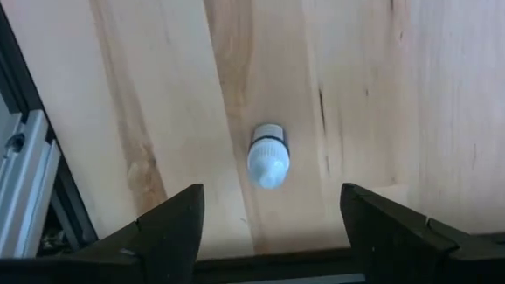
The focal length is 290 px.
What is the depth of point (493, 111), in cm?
13.4
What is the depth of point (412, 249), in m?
0.071
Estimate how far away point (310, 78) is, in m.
0.134
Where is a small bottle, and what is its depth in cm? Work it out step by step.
Position in the image: (267, 155)
Endpoints: (248, 156), (288, 156)
Size in pixels = 288 - 248 = 40 px
Actual size ≈ 1.6 cm
Distance = focal length * actual size / size in pixels = 290 * 1.6 / 40 = 11.6 cm
